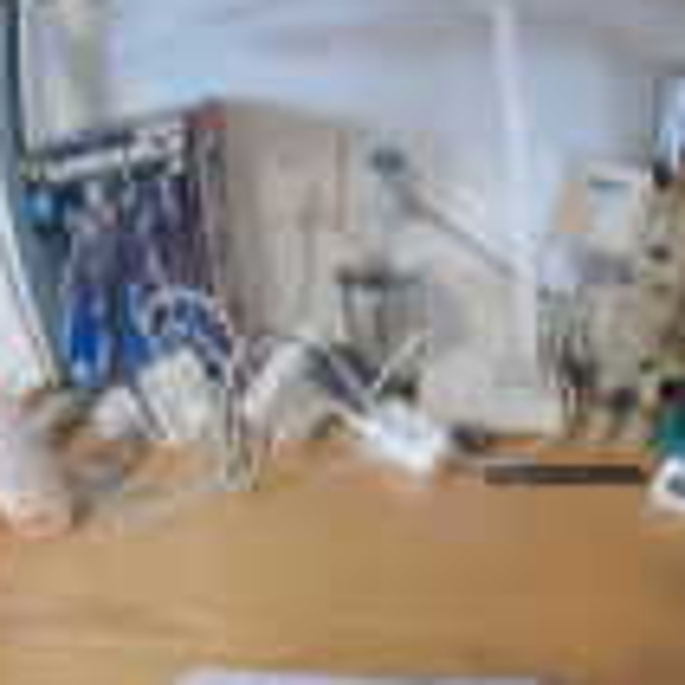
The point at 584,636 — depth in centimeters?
34.4 centimeters

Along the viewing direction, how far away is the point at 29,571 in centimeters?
43.0 centimeters

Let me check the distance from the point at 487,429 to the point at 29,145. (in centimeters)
60.1 centimeters

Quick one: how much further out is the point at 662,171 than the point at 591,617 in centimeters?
9.8 centimeters

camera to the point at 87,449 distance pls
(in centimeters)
56.2 centimeters

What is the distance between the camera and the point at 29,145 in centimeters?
53.9 centimeters

